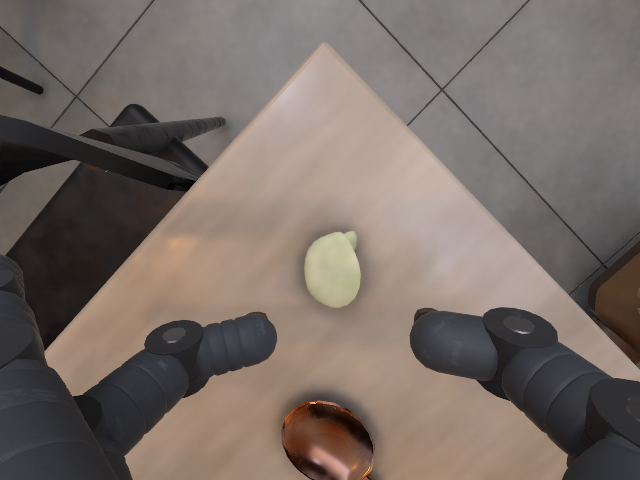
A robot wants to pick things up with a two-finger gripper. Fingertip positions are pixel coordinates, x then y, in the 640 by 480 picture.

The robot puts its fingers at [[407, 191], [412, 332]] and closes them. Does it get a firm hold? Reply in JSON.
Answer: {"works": false, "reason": "misses"}

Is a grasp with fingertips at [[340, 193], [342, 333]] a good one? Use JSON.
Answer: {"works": true}

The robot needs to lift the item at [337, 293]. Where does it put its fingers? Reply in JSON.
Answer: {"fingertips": [[280, 268], [381, 263]]}

